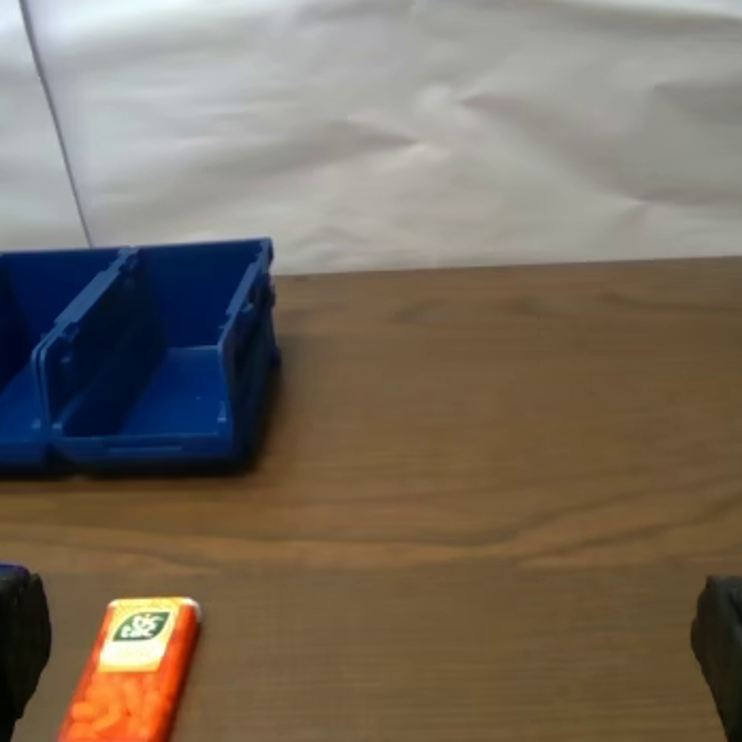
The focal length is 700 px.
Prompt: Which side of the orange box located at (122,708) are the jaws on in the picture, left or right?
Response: Right.

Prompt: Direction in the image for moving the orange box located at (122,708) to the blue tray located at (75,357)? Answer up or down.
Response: Up.

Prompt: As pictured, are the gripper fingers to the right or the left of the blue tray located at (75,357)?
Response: Right.

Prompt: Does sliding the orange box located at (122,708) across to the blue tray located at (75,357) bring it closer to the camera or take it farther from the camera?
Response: Farther.

